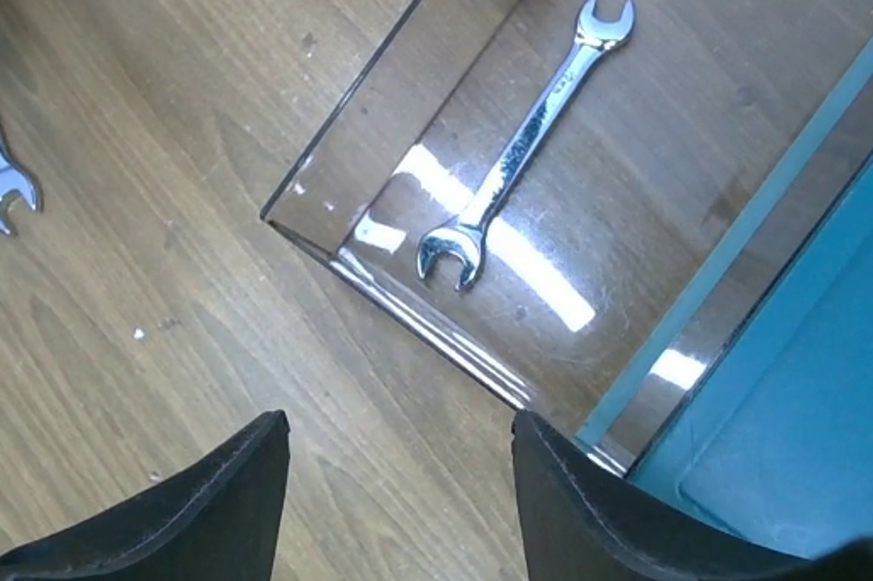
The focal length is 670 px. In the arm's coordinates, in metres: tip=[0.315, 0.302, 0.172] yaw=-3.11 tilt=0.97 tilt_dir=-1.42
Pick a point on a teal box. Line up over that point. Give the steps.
Teal box: pixel (829, 388)
Where the gripper would land: (471, 414)
Gap right in the image ≈ 0.087 m
Gap up in the image ≈ 0.008 m
Image right, in the arm's axes = (cos(yaw), sin(yaw)) = (cos(-3.11), sin(-3.11)) = (-1.000, -0.032)
Image up, in the arm's axes = (-sin(yaw), cos(yaw)) = (0.032, -1.000)
Move = gap right * image right + gap up * image up = 0.087 * (-1.000, -0.032) + 0.008 * (0.032, -1.000) = (-0.087, -0.011) m
Goal = tip + move = (0.315, 0.302) + (-0.087, -0.011) = (0.228, 0.291) m
Length of the move = sqrt((-0.087)^2 + (-0.011)^2) = 0.088 m
Already lined up (within 0.02 m)? 0.088 >= 0.02, so no
